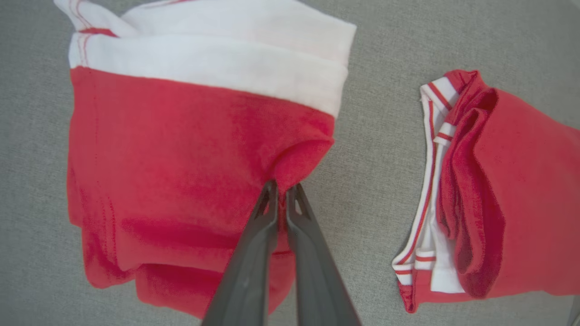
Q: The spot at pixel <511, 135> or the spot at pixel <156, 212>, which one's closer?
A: the spot at pixel <156, 212>
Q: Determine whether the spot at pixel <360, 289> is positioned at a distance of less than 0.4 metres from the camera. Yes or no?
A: yes
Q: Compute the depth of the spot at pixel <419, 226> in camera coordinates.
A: about 0.173 metres
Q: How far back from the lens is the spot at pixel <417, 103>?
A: about 0.182 metres
